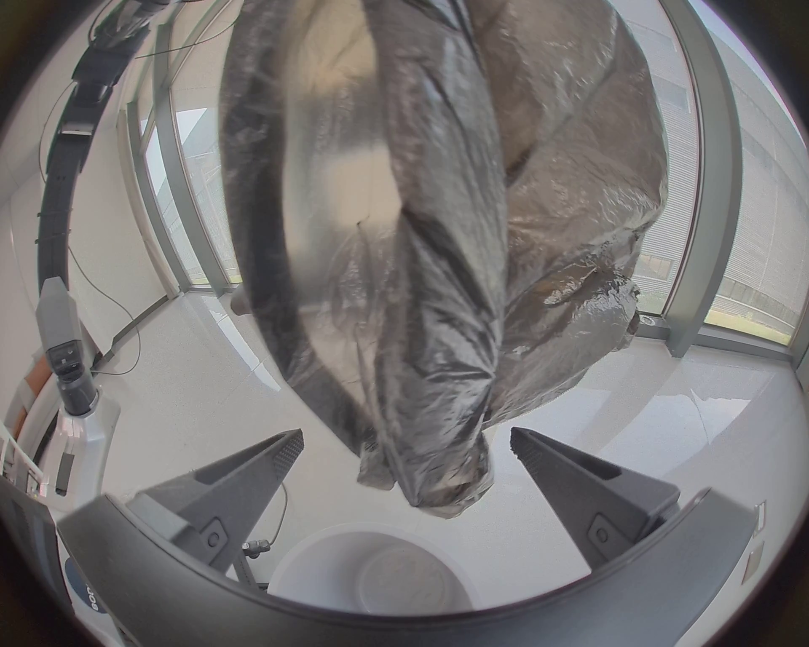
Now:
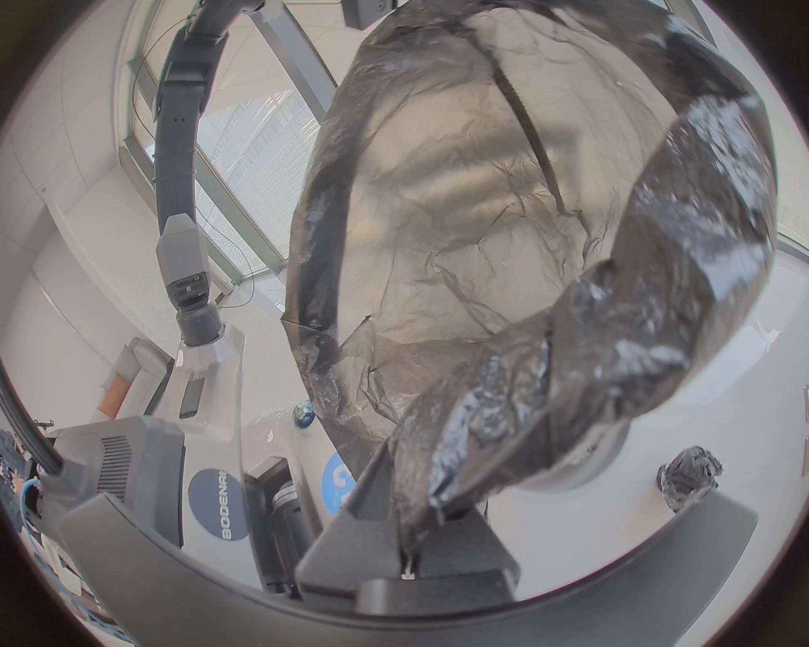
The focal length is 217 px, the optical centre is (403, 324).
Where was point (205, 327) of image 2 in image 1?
[77, 400]
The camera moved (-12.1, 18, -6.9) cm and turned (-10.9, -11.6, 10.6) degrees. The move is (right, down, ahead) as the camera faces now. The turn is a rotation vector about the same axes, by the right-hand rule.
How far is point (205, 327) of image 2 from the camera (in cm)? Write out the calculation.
Match in image 1: (77, 400)
Lens distortion: too large to triangulate
Estimated depth ≈ 30.6 cm
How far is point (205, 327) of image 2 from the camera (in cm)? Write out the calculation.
Match in image 1: (77, 400)
Lens distortion: too large to triangulate
Estimated depth ≈ 30.5 cm
